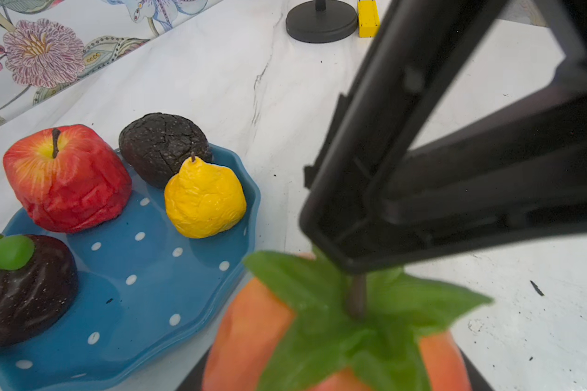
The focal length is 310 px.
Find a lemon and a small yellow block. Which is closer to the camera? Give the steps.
Lemon: at (203, 193), depth ~ 21.4 cm
Small yellow block: at (368, 14), depth ~ 47.3 cm
Compare the depths: 21.4 < 47.3
Answer: lemon
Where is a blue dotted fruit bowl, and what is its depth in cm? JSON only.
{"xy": [157, 280], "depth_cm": 22.5}
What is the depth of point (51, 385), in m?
0.17
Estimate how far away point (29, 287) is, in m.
0.18
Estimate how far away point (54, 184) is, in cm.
20.9
